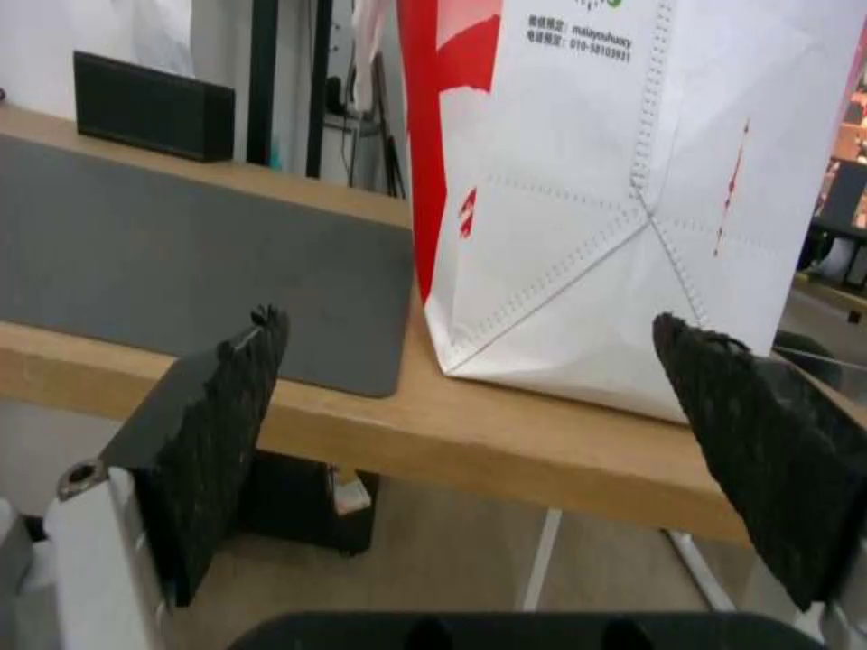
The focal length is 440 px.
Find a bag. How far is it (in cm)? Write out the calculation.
Pixel: (615, 198)
Edges: (414, 211), (813, 211)
Size in pixels = 813 − 414 = 399 px
Physical size ≈ 24.0 cm
Distance = focal length × physical size ÷ size in pixels = 440 × 24.0 ÷ 399 = 26.5 cm
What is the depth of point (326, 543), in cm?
119.7
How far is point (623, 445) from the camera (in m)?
0.249
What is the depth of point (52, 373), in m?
0.234
